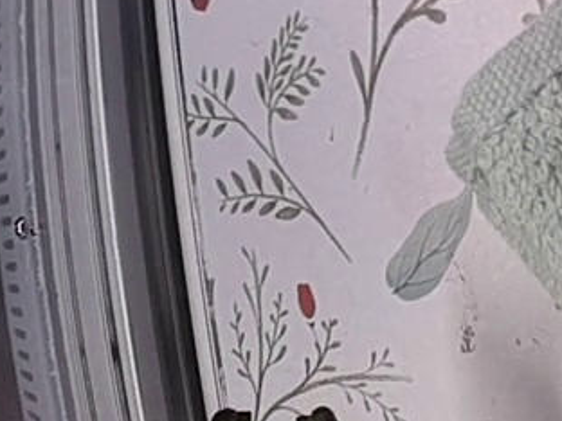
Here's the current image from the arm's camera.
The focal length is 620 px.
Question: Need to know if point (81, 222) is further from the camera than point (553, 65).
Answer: yep

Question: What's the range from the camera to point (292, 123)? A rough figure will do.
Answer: The distance between the camera and point (292, 123) comes out to 6 in.

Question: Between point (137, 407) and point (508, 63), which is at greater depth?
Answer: Of point (137, 407) and point (508, 63), the more distant from the viewpoint is point (137, 407).

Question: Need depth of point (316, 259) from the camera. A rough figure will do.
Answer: Seen from the camera, point (316, 259) lies at a depth of 6 in.

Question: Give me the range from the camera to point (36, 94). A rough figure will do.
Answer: The depth of point (36, 94) is 10 in.

